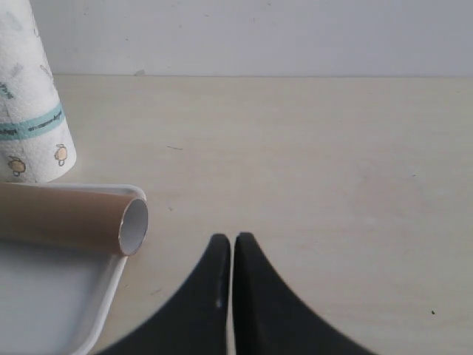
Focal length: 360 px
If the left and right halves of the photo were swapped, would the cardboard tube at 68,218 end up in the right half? Yes.
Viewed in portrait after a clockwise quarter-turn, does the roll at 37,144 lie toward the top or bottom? Top.
